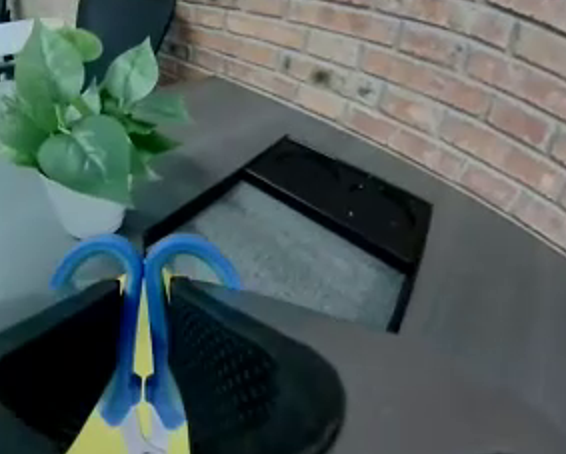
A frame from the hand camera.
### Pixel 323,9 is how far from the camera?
Around 0.529 meters.

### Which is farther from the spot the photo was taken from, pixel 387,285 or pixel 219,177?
That's pixel 219,177.

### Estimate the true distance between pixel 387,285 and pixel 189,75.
My estimate is 0.797 meters.

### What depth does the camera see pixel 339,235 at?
It's about 0.326 meters away.

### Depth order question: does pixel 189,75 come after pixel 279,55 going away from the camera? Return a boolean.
true

